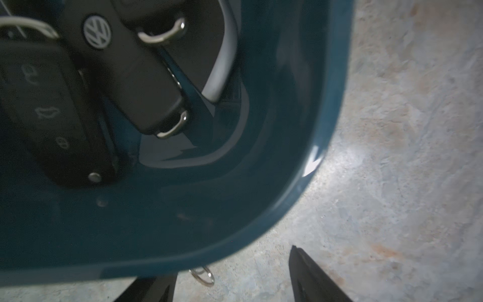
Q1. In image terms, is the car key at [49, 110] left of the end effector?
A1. Yes

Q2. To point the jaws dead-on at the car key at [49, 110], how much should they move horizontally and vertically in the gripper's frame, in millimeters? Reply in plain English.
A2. The sideways and vertical offset from the gripper's axis to the car key at [49, 110] is 75 mm left and 73 mm up.

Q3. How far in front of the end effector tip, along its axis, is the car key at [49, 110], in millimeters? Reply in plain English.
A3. Moving straight along its axis, the tool tip reaches the level of the car key at [49, 110] after 7 mm.

